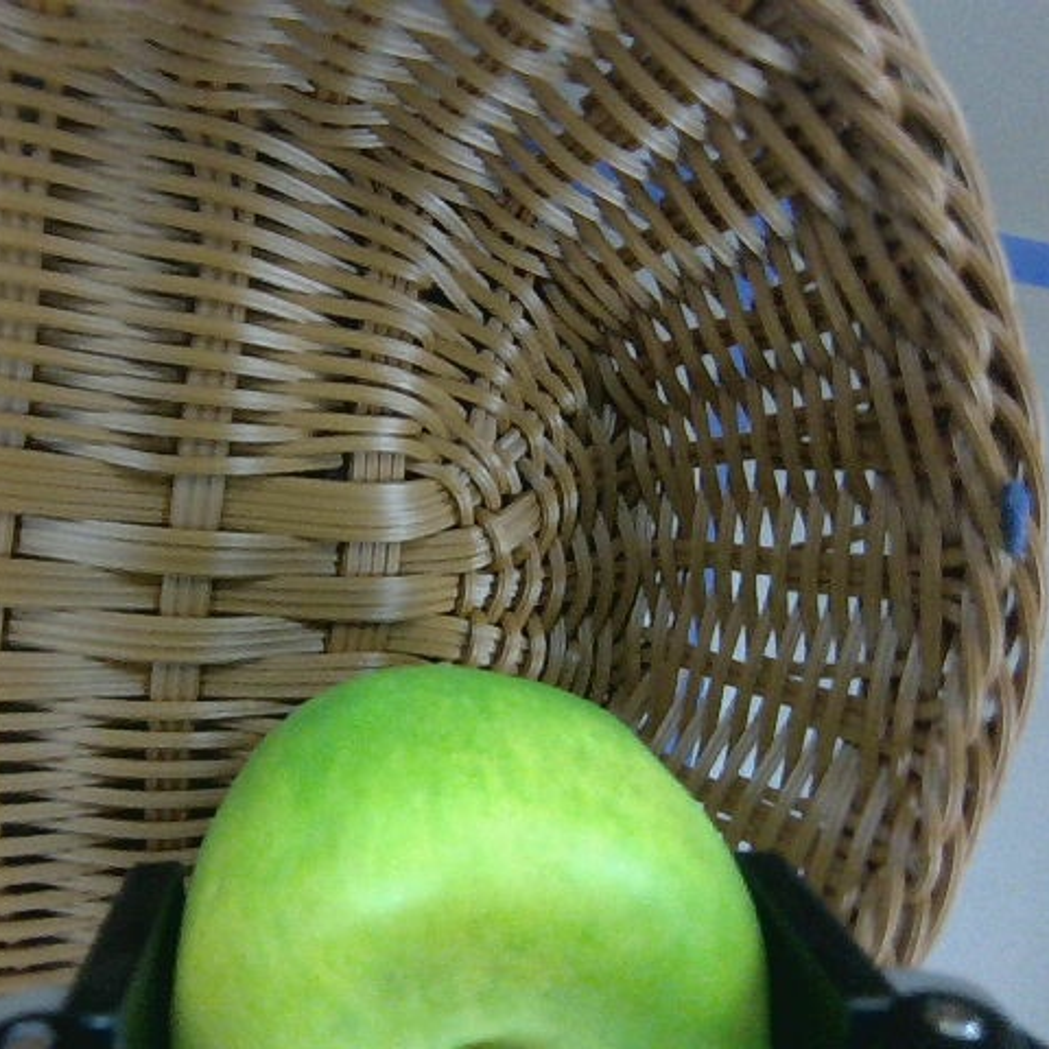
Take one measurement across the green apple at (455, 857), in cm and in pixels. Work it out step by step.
Real size ≈ 7.2 cm
Endpoints: (199, 857), (733, 857)
Size in pixels = 733 − 199 = 534 px
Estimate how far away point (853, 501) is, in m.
0.178
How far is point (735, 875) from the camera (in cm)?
13.5
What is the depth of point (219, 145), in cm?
17.3
